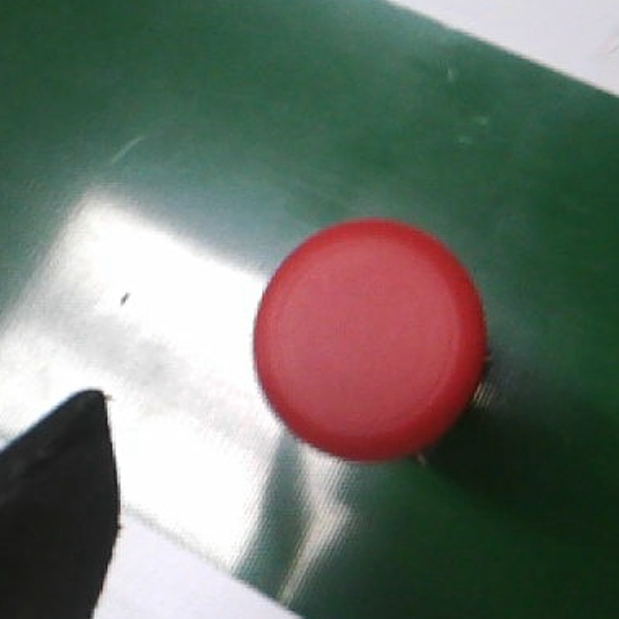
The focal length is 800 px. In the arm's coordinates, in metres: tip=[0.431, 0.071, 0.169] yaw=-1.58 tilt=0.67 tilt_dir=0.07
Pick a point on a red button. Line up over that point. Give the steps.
Red button: at (370, 320)
Spot straight below the gripper: (388, 444)
Gap right in the image ≈ -0.001 m
Gap up in the image ≈ 0.016 m
Image right, in the arm's axes = (cos(yaw), sin(yaw)) = (cos(-1.58), sin(-1.58)) = (-0.009, -1.000)
Image up, in the arm's axes = (-sin(yaw), cos(yaw)) = (1.000, -0.009)
Move = gap right × image right + gap up × image up = -0.001 × (-0.009, -1.000) + 0.016 × (1.000, -0.009) = (0.016, 0.001) m
Target = tip + move = (0.431, 0.071) + (0.016, 0.001) = (0.447, 0.072) m
Length of the move = √(0.016² + 0.001²) = 0.016 m
Lined up to begin with (within 0.02 m)? 0.016 < 0.02, so yes
